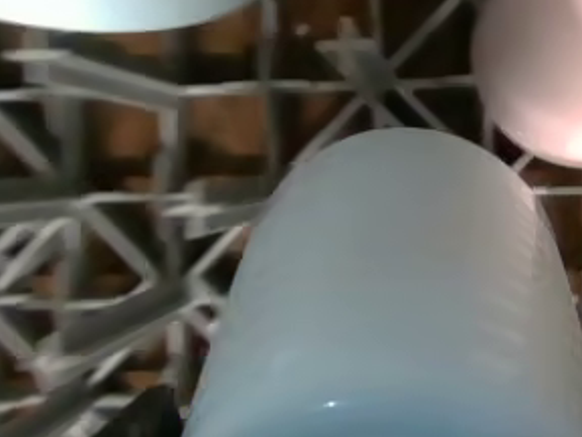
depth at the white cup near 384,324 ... 81 mm
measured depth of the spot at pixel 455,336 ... 79 mm
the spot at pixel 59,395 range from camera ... 242 mm
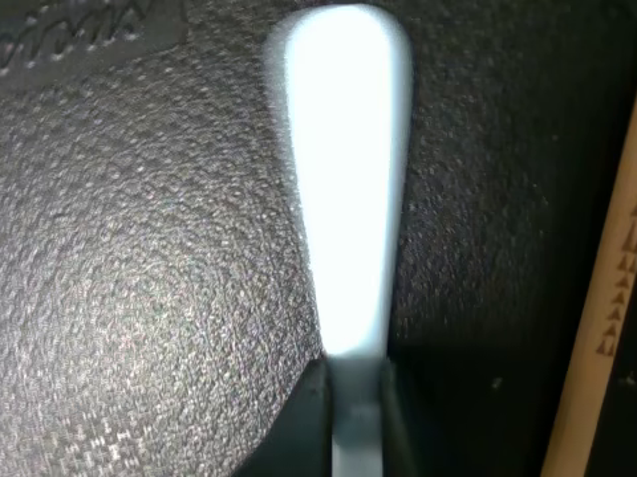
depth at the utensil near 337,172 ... 90 mm
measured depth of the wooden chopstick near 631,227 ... 81 mm
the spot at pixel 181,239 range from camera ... 99 mm
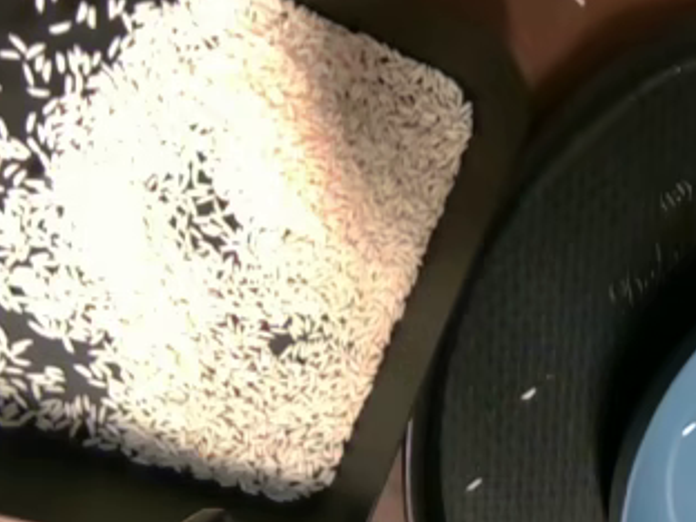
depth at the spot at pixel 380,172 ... 261 mm
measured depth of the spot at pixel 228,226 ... 260 mm
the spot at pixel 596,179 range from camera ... 266 mm
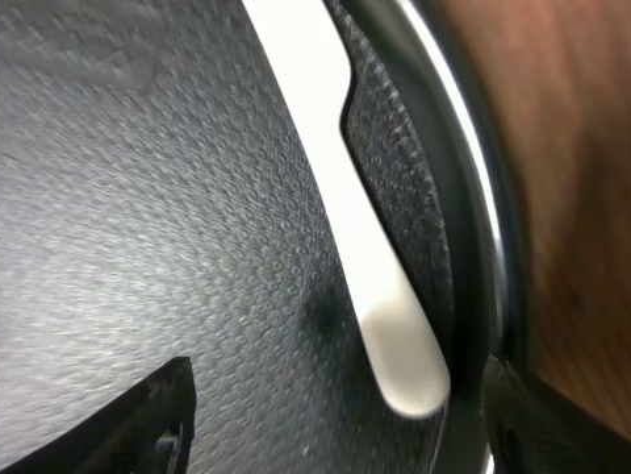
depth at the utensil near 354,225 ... 135 mm
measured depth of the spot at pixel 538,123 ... 133 mm
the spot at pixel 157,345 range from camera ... 141 mm
